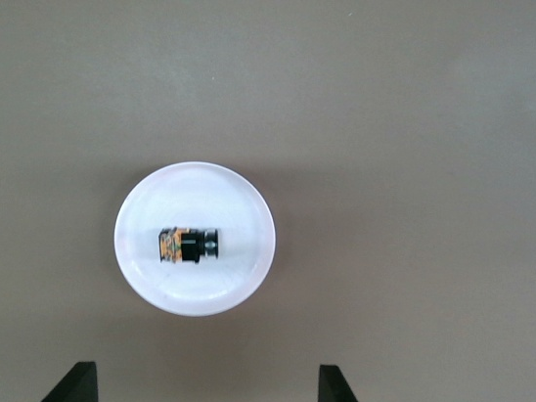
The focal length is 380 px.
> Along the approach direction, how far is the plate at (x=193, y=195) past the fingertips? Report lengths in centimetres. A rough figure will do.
Roughly 29 cm
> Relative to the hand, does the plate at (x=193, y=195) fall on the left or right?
Left
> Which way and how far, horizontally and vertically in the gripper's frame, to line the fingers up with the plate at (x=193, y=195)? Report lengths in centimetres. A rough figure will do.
4 cm to the left and 7 cm up
